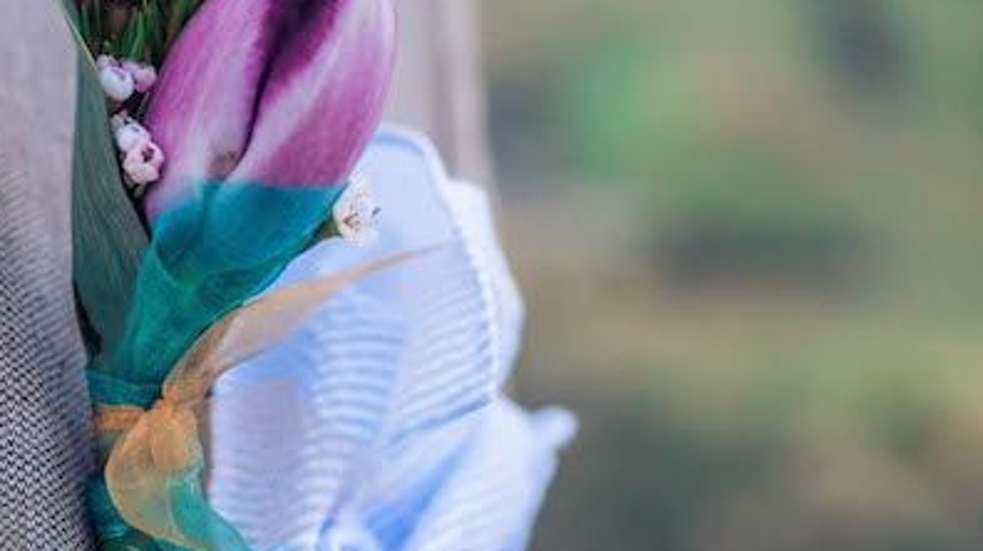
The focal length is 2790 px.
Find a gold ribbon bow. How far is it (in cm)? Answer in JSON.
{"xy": [182, 408], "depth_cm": 36.8}
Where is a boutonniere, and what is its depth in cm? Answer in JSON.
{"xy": [202, 207], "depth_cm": 34.7}
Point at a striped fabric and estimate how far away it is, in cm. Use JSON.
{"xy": [388, 450], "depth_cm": 39.9}
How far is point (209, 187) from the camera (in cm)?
34.6
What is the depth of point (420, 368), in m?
0.397
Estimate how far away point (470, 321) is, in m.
0.396
